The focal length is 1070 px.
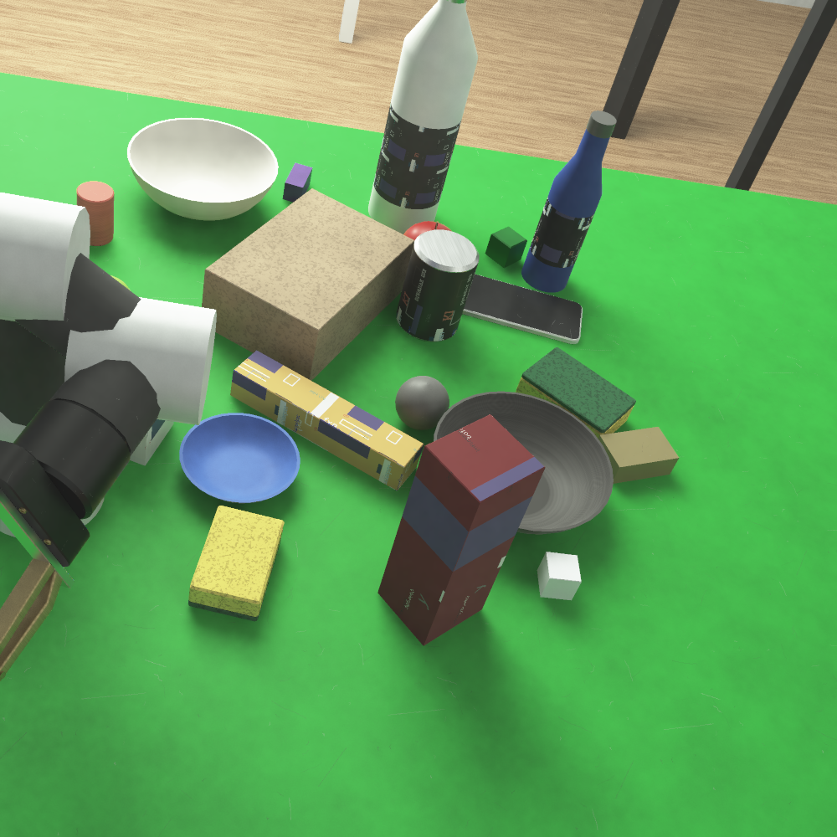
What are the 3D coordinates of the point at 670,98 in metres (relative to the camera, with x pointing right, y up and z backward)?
(0.783, 0.996, -3.316)

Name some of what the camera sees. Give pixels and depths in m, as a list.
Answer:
- bottle (569, 210): 1.256 m

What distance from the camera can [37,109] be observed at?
1.384m

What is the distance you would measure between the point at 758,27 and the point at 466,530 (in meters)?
3.605

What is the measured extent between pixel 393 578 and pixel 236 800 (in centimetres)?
22.8

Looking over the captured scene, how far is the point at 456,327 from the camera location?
1.232 m

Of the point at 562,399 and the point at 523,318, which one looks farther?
the point at 523,318

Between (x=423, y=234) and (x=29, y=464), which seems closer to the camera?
(x=29, y=464)

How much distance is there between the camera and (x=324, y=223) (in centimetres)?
121.1

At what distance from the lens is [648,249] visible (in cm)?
145.9

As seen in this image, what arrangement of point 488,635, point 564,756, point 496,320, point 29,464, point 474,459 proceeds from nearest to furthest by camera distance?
point 29,464 < point 474,459 < point 564,756 < point 488,635 < point 496,320

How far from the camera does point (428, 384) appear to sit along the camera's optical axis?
1.092 meters

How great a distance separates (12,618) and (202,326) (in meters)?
0.227

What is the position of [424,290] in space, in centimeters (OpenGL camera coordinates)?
(0.7, 14.1, -117.5)

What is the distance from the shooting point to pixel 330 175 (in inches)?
55.93

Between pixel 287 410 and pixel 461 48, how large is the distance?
465 millimetres

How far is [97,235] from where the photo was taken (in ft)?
3.965

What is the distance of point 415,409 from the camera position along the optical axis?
1.086 metres
